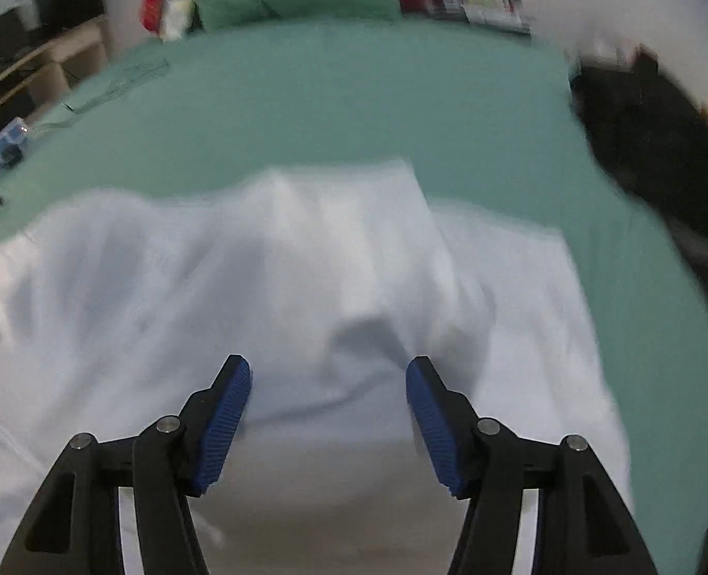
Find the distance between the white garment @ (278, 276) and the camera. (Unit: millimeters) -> 140
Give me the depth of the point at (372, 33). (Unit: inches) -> 19.7
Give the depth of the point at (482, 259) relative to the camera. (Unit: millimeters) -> 159
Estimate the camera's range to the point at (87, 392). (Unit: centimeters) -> 10.9
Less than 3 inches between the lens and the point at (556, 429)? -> No.
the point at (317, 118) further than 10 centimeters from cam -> Yes.
